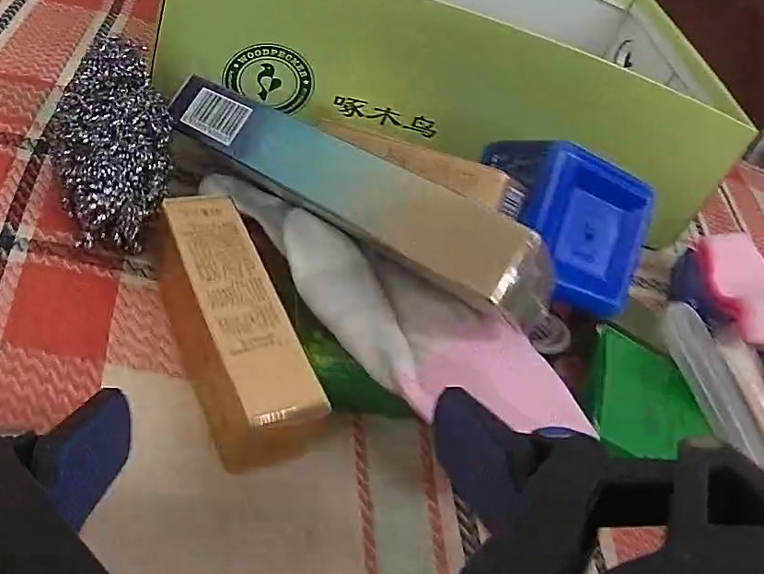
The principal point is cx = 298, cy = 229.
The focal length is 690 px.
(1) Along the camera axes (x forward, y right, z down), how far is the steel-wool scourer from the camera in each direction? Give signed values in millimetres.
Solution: (217, -55, -26)
